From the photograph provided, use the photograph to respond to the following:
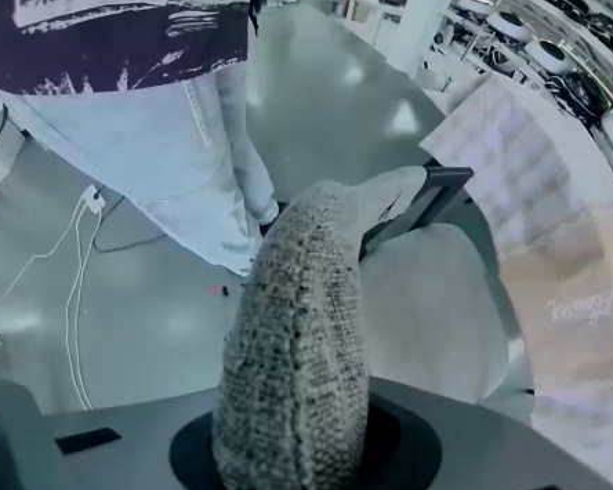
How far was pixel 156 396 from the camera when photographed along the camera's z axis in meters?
0.60

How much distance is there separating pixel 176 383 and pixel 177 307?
30.4 centimetres

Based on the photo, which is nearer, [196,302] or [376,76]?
[196,302]

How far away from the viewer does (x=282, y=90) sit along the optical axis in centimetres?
132.6

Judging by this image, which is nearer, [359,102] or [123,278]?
[123,278]

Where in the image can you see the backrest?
[434, 305]

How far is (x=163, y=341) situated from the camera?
27.19 inches

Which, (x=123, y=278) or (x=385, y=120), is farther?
(x=385, y=120)

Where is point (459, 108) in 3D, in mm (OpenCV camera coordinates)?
(402, -377, 438)

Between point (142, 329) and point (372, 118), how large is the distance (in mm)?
1727

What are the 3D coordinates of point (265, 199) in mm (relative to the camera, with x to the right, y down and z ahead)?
(-129, -146, 657)

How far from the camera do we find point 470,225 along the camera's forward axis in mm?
1034

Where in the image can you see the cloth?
(547,238)

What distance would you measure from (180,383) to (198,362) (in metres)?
0.12

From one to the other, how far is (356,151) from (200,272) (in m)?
1.00

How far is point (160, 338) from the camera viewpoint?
27.40 inches

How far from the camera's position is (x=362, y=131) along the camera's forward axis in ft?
3.90

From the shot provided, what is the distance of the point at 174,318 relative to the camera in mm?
728

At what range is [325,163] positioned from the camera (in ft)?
3.45
